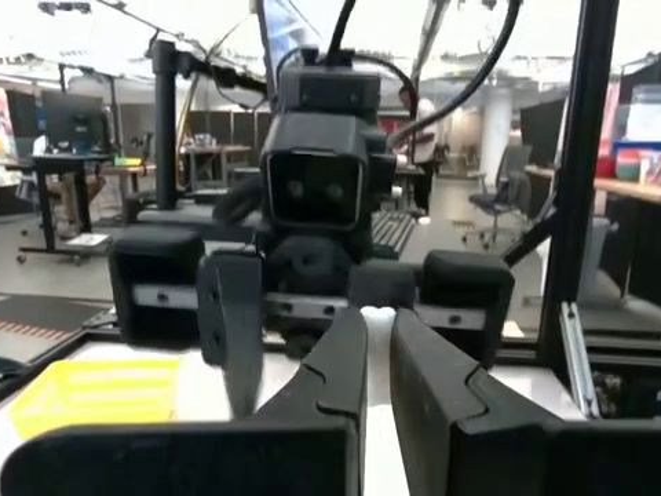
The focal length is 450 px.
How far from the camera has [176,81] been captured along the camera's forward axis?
1048mm

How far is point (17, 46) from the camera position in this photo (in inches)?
190.31

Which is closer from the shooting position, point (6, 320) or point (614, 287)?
point (6, 320)

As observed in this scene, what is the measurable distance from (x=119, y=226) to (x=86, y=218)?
0.309 meters

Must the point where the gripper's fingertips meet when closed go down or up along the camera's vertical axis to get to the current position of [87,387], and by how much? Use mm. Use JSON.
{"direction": "down", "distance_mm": 149}

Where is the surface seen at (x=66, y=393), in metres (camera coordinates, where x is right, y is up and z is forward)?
(-0.314, -0.173, 0.530)

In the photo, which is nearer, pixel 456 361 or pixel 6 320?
pixel 456 361

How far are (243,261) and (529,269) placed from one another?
3.925 meters

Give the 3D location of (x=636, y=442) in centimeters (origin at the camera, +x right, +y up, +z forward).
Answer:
(2.4, -1.6, 3.5)

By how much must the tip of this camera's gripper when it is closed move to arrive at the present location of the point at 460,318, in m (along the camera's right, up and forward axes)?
(0.048, -0.013, 0.096)

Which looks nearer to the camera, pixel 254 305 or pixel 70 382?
pixel 254 305

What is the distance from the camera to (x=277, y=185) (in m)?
0.204

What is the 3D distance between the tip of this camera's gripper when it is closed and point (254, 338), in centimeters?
8.1

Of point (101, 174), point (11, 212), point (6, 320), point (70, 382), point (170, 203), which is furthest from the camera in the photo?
point (11, 212)

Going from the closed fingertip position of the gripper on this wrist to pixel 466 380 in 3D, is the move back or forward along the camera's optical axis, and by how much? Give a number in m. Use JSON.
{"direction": "back", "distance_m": 0.040}

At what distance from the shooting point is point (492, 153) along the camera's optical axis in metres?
4.950

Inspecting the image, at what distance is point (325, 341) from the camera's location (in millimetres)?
86

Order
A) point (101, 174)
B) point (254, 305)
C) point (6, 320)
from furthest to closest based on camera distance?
point (101, 174) → point (6, 320) → point (254, 305)

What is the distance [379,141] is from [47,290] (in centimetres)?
379.0

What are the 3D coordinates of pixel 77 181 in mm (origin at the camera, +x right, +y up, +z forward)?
(-2380, 629, 4218)

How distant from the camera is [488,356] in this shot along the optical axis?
208 millimetres

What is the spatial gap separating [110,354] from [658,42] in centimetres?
390.7

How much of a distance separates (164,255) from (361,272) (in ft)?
0.289

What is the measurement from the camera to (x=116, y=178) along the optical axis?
480.6 centimetres

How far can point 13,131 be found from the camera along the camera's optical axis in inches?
207.35

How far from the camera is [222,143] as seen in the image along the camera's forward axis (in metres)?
5.670

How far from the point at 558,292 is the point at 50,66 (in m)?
5.936
